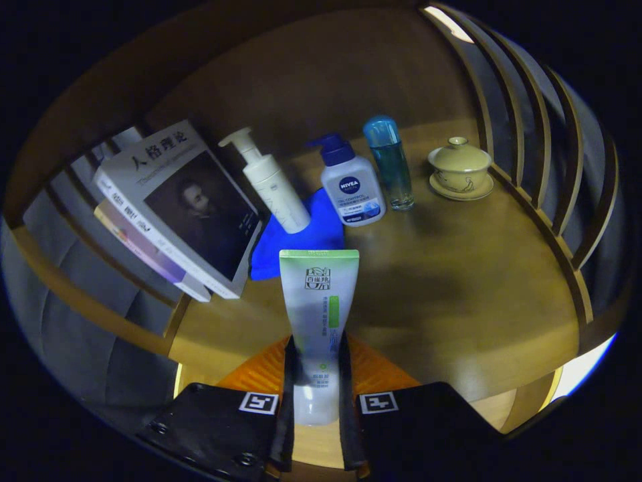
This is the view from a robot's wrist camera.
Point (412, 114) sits 24 cm from the camera.
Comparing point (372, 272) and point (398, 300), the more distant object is point (372, 272).
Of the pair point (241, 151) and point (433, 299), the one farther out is point (241, 151).
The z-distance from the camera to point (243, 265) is 31 cm.
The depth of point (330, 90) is 23 cm.
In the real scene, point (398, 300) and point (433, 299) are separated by 3 cm, point to point.
